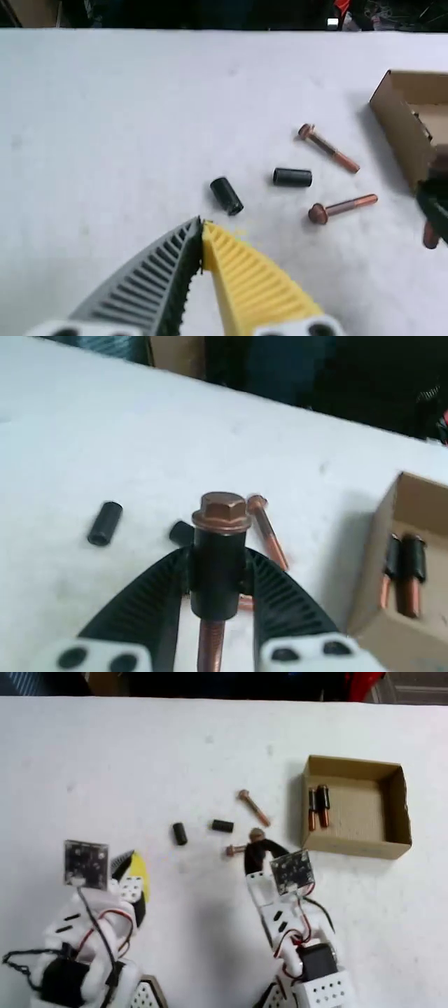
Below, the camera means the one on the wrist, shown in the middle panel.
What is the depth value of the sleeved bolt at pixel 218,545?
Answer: Somewhere near 0.113 m.
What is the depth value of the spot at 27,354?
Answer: Somewhere near 0.504 m.
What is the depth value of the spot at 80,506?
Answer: Somewhere near 0.270 m.
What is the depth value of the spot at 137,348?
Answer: Somewhere near 1.081 m.
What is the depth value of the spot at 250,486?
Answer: Somewhere near 0.313 m.
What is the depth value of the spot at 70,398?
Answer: Somewhere near 0.411 m.
